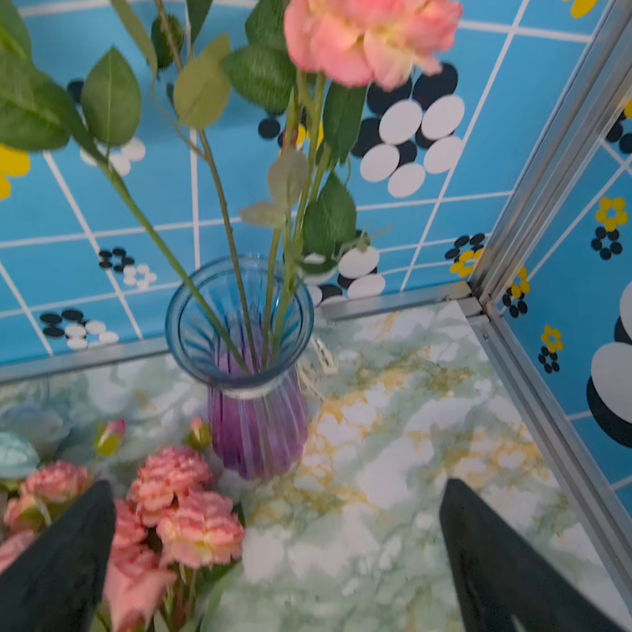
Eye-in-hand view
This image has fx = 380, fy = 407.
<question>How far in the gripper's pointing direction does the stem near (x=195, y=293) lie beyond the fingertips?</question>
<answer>7.0 inches or so.</answer>
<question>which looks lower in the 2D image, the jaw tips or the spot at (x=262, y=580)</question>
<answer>In the 2D image, the spot at (x=262, y=580) appears lower than the jaw tips.</answer>
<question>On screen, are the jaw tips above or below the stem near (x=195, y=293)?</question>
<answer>The jaw tips appear below the stem near (x=195, y=293) in the photo.</answer>
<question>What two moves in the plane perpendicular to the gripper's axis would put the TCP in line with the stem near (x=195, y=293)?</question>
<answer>The in-plane displacement from the gripper axis to the stem near (x=195, y=293) amounts to 2.1 inches to the left and 1.5 inches down.</answer>
